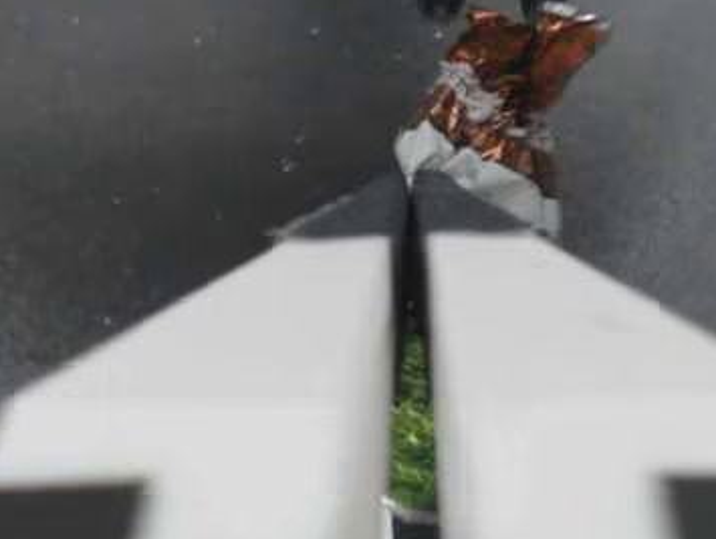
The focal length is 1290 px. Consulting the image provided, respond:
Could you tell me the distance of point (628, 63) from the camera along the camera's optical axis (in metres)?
0.433

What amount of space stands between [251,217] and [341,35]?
0.269ft

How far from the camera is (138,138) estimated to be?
42.4 centimetres

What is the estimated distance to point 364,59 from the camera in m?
0.438

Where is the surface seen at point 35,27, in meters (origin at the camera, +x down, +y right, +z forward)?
(-0.085, -0.114, 0.453)

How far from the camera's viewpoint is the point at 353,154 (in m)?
0.416

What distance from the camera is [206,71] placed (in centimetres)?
43.8

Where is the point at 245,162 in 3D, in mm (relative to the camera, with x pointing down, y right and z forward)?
(-35, -36, 416)

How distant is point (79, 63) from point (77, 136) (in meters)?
0.033

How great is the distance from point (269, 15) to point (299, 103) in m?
0.043

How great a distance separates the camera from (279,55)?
1.447 ft

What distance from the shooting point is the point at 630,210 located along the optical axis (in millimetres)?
398

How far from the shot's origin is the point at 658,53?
17.10 inches

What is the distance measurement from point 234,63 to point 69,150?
0.064m

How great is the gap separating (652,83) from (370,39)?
0.320 ft

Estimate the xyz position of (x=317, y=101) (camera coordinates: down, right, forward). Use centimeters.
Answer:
(-5.6, -1.3, 42.9)

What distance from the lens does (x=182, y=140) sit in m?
0.422

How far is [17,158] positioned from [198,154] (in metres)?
0.059
